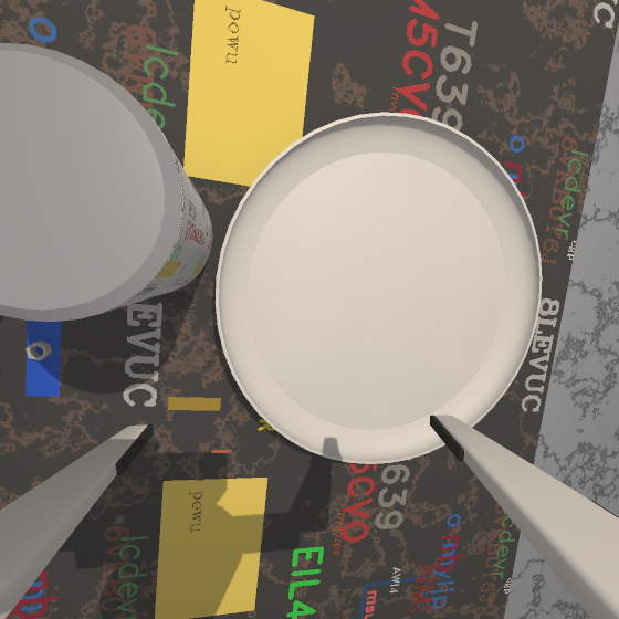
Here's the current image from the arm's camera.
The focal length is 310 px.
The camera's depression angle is 76°.
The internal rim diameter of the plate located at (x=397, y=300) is 23.1 cm.
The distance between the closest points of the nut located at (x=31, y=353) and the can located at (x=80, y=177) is 5.1 cm.
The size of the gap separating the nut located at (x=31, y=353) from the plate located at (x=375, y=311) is 9.8 cm.
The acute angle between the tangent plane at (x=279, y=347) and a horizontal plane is 0°.
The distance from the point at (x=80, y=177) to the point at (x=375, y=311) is 18.0 cm.
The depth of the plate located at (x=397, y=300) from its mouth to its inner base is 1.4 cm.
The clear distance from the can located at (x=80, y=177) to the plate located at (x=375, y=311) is 0.7 cm.
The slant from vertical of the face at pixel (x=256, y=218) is 65°.
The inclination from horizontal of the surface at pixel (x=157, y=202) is 0°.
